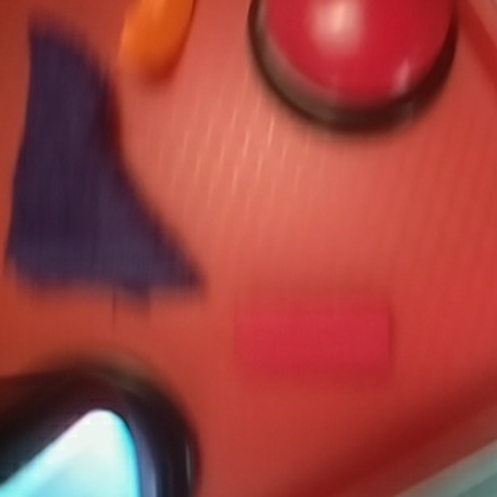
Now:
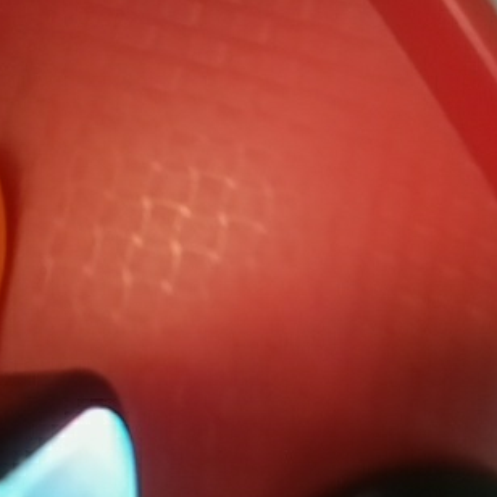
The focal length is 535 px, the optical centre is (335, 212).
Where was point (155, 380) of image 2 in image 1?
[259, 77]
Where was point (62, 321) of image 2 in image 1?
[219, 45]
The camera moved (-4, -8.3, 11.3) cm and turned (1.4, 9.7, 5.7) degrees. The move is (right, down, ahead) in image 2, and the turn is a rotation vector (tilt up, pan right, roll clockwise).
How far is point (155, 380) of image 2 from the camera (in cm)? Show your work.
In image 1: (259, 77)
Lens distortion: small
With the camera's turn undone = (259, 77) rotated by (-1.4, -9.7, -5.7) degrees = (151, 99)
Shift in y = 99 - 380 = -281 px
Pixels from centre = 99 - 212 = -113 px
Depth = (focal length * move down - pixels from centre * move ahead) / shift = (535 * (-8.3) - (-113) * 11.3) / (-281) = (-4440.5 - (-1276.9)) / (-281) = -3163.6 / (-281) = 11.3 cm
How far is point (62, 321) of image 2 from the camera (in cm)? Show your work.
In image 1: (219, 45)
Lens distortion: too large to triangulate
Depth by eye ~ 10.7 cm
